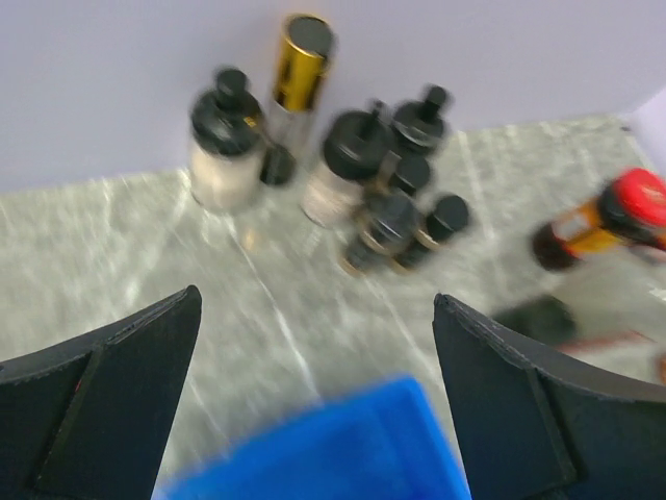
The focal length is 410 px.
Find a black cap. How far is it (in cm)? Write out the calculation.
Location: (357, 145)
Edge pixels: (349, 111), (364, 179)
Size in the image = √((364 - 349)² + (179 - 111)²) = 70 px
Physical size ≈ 6.0 cm
Distance = focal length · physical size / size in the image = 410 · 6.0 / 70 = 35.1 cm
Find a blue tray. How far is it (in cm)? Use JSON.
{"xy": [373, 445], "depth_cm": 34.9}
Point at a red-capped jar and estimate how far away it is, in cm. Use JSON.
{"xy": [628, 213], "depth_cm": 38.2}
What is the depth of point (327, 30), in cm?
29.6
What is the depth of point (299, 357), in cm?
36.8
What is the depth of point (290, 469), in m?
0.32
